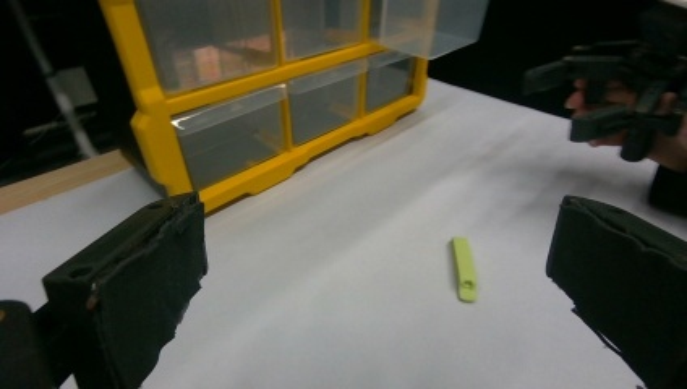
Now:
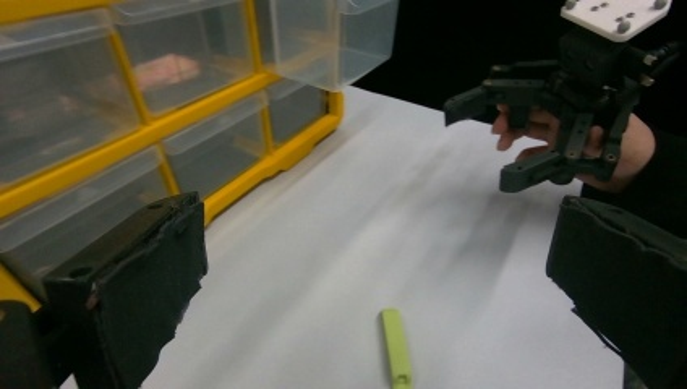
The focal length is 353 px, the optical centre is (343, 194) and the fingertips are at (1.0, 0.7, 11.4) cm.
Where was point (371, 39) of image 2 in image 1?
[464, 18]
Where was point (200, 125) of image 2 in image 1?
[316, 75]
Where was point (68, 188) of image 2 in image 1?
[226, 101]
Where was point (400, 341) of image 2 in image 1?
[467, 258]
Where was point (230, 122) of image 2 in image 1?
[339, 77]
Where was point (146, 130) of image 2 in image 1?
[280, 69]
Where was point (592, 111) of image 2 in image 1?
[666, 77]
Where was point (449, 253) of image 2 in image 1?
[515, 208]
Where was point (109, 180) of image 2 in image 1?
[251, 102]
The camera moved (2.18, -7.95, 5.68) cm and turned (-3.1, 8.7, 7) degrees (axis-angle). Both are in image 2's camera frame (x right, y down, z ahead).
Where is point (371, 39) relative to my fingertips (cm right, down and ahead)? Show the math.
In image 1: (464, 18)
Lens distortion: small
With the camera's turn undone = (464, 18) rotated by (3.1, -8.7, -7) degrees = (386, -10)
Parallax in y = -10 - 39 = -49 px
Pixels from centre = -10 - 194 = -204 px
Depth = (focal length * move down - pixels from centre * move ahead) / parallax = (353 * (-7.95) - (-204) * 5.68) / (-49) = (-2806.35 - (-1158.72)) / (-49) = -1647.63 / (-49) = 33.6 cm
Right of the camera = (x - centre x) * depth / focal length = (371 - 343) * 33.6 / 353 = 2.7 cm
Down from the camera = (y - centre y) * depth / focal length = (39 - 194) * 33.6 / 353 = -14.8 cm
From the fingertips = (right, down, depth) - fingertips = (2.7, -14.8, 33.6) - (1.0, 0.7, 11.4) = (1.7, -15.5, 22.2) cm
Would closing now pinch that exact spot? no
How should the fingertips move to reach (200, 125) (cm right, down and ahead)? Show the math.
In image 1: (316, 75)
Lens distortion: small
With the camera's turn undone = (316, 75) rotated by (3.1, -8.7, -7) degrees = (244, 58)
Parallax in y = 58 - 125 = -67 px
Pixels from centre = 58 - 194 = -136 px
Depth = (focal length * move down - pixels from centre * move ahead) / parallax = (353 * (-7.95) - (-136) * 5.68) / (-67) = (-2806.35 - (-772.48)) / (-67) = -2033.87 / (-67) = 30.4 cm
Right of the camera = (x - centre x) * depth / focal length = (200 - 343) * 30.4 / 353 = -12.3 cm
Down from the camera = (y - centre y) * depth / focal length = (125 - 194) * 30.4 / 353 = -5.9 cm
From the fingertips = (right, down, depth) - fingertips = (-12.3, -5.9, 30.4) - (1.0, 0.7, 11.4) = (-13.3, -6.6, 19.0) cm
Would closing now pinch that exact spot? no
